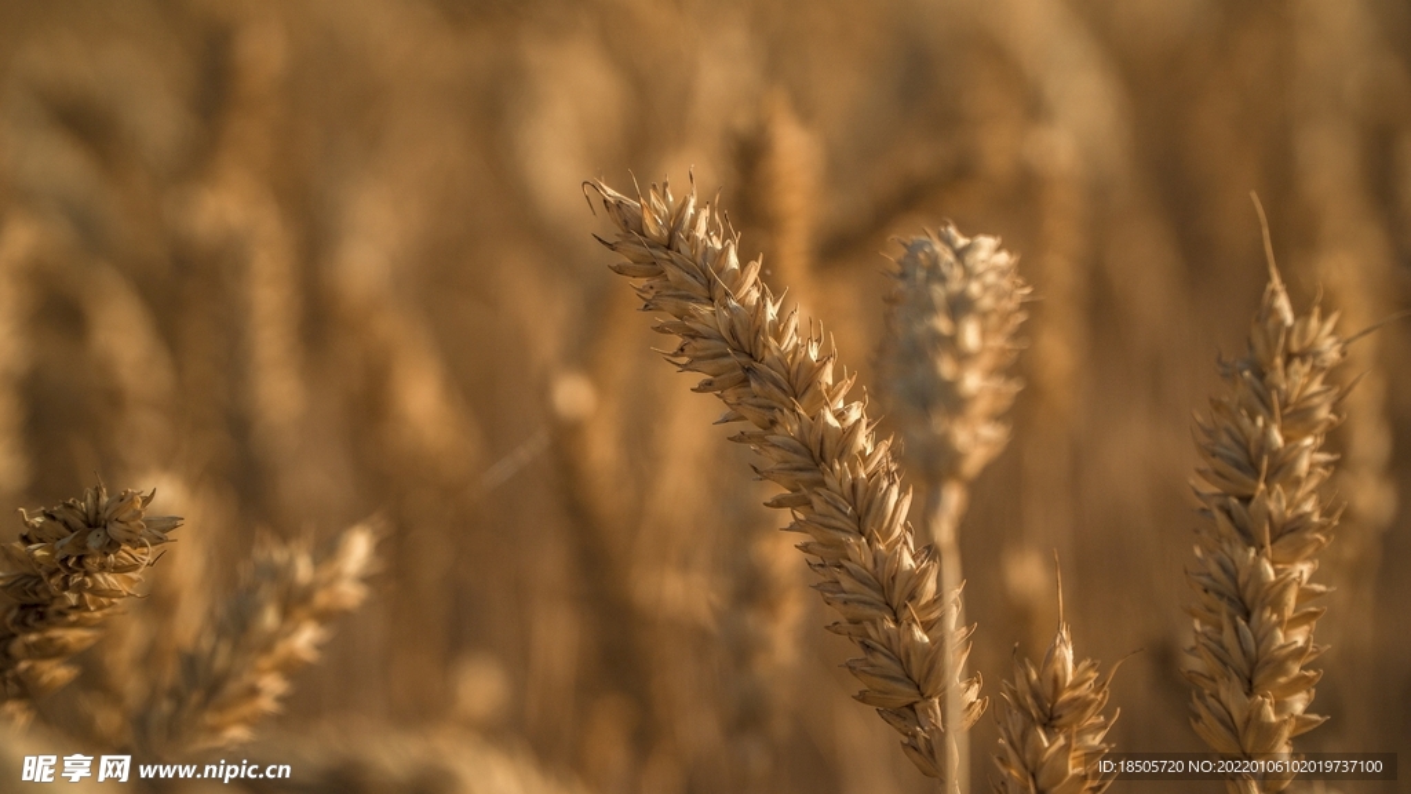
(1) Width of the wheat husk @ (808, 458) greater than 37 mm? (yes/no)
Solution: No.
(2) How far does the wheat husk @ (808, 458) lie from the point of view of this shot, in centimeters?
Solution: 13.5 cm.
